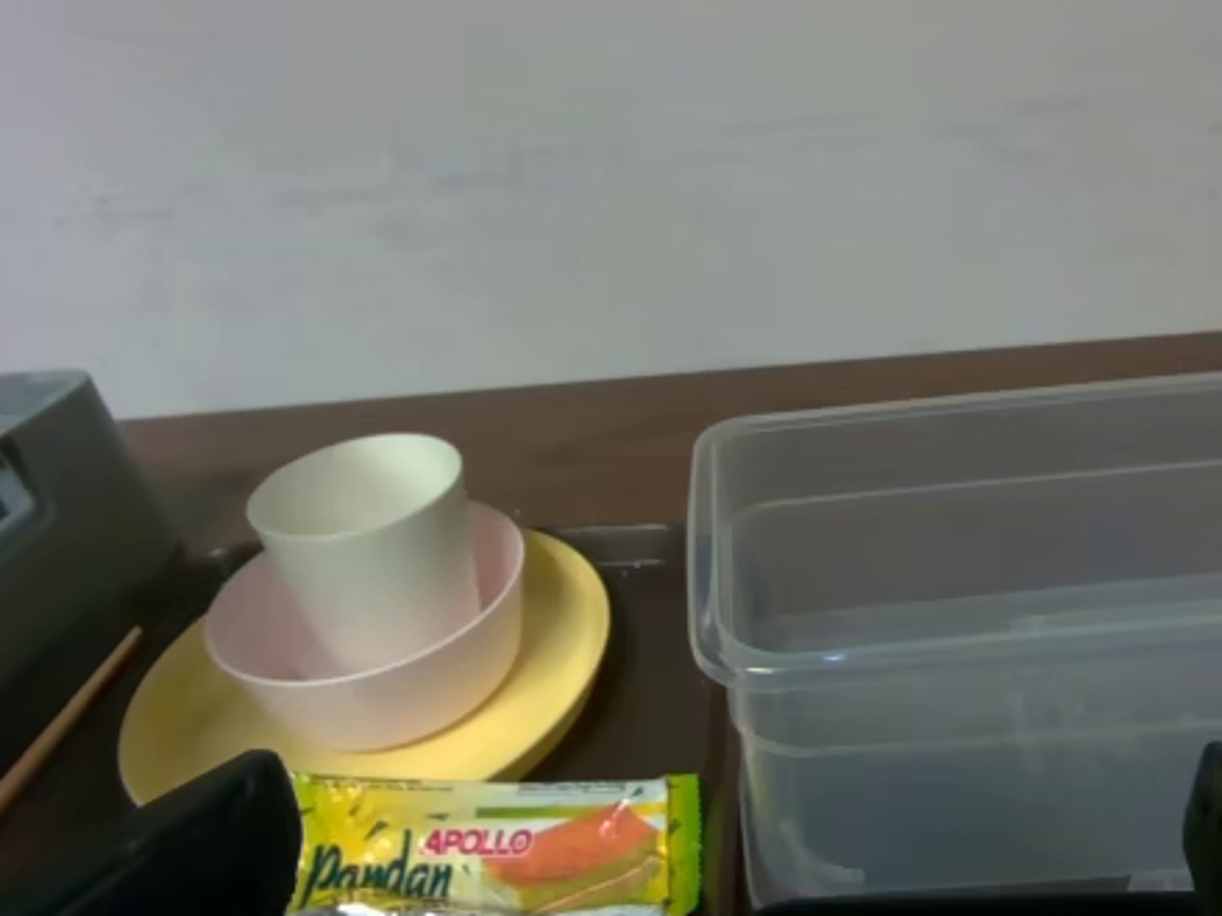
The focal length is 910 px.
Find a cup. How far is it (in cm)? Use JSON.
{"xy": [382, 483], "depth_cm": 34.8}
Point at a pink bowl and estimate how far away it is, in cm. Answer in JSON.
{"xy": [357, 711], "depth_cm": 31.3}
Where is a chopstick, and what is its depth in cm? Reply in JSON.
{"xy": [12, 783], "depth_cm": 33.2}
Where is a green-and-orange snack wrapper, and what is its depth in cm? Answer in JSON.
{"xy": [418, 850], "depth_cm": 26.9}
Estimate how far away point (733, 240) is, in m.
0.574
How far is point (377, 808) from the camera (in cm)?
27.3
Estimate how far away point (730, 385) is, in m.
0.593
